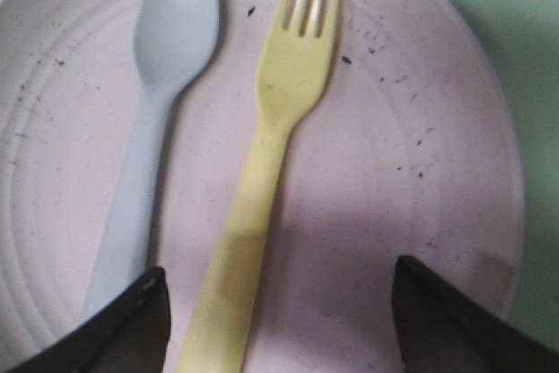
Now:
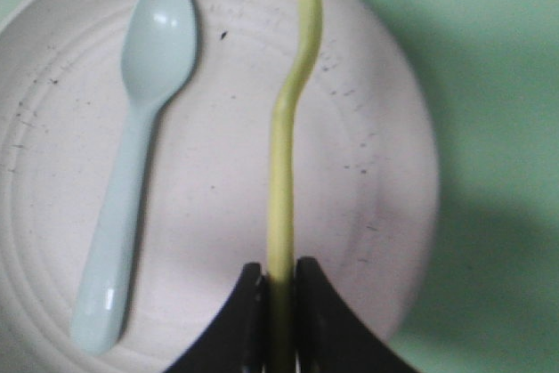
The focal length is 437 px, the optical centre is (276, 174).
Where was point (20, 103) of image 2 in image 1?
[22, 87]
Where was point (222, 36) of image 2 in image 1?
[249, 13]
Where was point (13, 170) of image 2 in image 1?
[14, 162]
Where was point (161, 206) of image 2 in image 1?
[178, 209]
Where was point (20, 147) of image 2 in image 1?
[22, 136]
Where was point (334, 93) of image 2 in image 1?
[382, 79]
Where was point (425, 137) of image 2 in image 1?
[504, 134]
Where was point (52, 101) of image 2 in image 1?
[57, 86]
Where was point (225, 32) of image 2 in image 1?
[253, 8]
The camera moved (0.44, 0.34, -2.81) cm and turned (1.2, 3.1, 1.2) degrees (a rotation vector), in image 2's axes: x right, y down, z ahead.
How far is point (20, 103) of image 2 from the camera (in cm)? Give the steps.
In image 1: (22, 87)
Lens distortion: small
With the camera's turn undone = (22, 87) rotated by (-1.2, -3.1, -1.2) degrees = (-11, 99)
Parallax in x = -11 - 20 = -31 px
Pixels from centre = -11 - 276 = -287 px
Depth = (focal length · move right - pixels from centre · move ahead) / parallax = (437 · 0.44 - (-287) · (-2.81)) / (-31) = (192.28 - 806.47) / (-31) = -614.19 / (-31) = 19.8 cm
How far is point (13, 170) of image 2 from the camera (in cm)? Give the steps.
In image 1: (14, 162)
Lens distortion: small
With the camera's turn undone = (14, 162) rotated by (-1.2, -3.1, -1.2) degrees = (-19, 177)
Parallax in x = -19 - 13 = -32 px
Pixels from centre = -19 - 276 = -295 px
Depth = (focal length · move right - pixels from centre · move ahead) / parallax = (437 · 0.44 - (-295) · (-2.81)) / (-32) = (192.28 - 828.95) / (-32) = -636.67 / (-32) = 19.9 cm
